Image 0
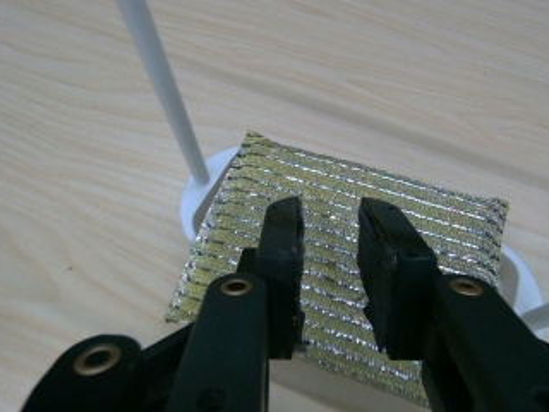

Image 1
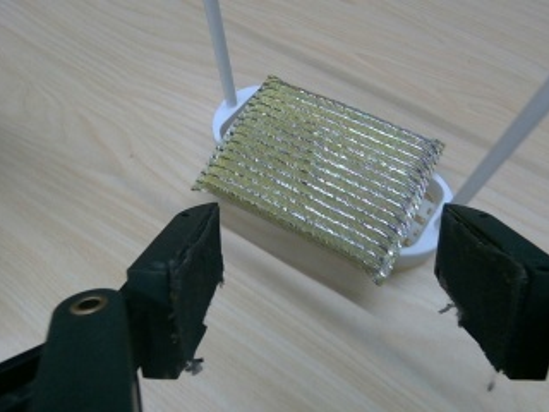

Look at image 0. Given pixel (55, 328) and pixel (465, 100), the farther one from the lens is pixel (465, 100).
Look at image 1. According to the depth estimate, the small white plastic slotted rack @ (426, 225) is 211 mm from the camera.
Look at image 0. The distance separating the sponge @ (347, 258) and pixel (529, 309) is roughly 80 mm.
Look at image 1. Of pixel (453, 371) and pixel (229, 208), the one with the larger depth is pixel (229, 208).
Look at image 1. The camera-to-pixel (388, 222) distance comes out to 193 mm.
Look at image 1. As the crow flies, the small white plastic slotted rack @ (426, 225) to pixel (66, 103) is 282 mm.
